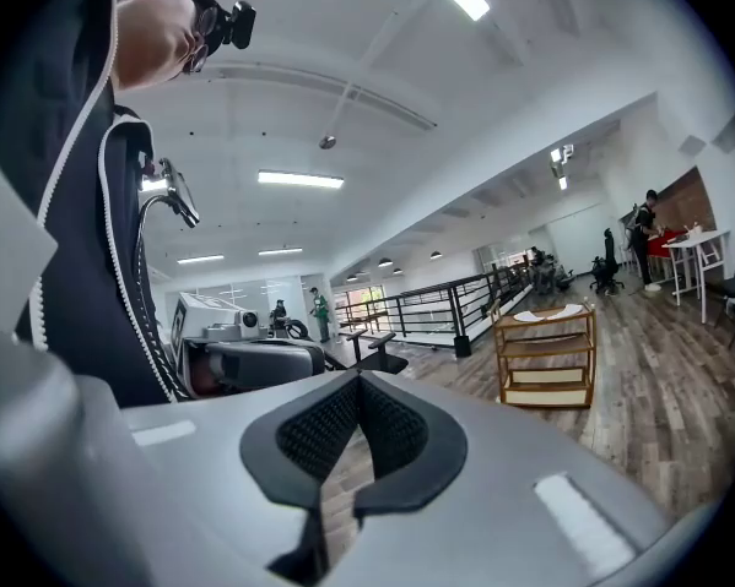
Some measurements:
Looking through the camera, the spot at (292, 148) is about eight feet away.
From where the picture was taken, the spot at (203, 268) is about fourteen feet away.
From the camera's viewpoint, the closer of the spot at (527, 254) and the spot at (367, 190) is the spot at (367, 190).
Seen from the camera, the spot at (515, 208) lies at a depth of eighteen feet.
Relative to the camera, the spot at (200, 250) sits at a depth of fourteen feet.
